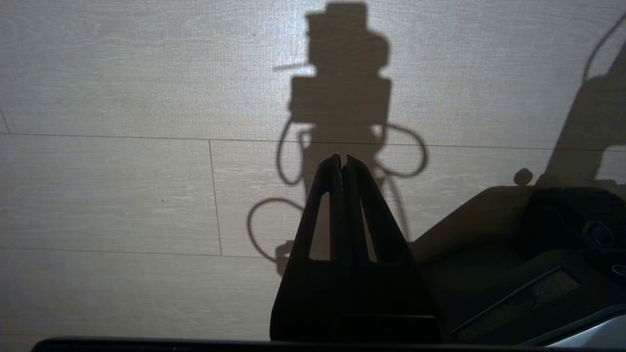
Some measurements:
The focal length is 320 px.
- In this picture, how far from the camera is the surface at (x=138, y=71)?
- Its depth is about 16.1 inches.
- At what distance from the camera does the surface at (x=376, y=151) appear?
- Estimated at 17.5 inches.
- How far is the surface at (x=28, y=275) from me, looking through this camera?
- 21.7 inches, roughly.
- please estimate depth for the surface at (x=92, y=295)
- Its depth is about 22.2 inches.
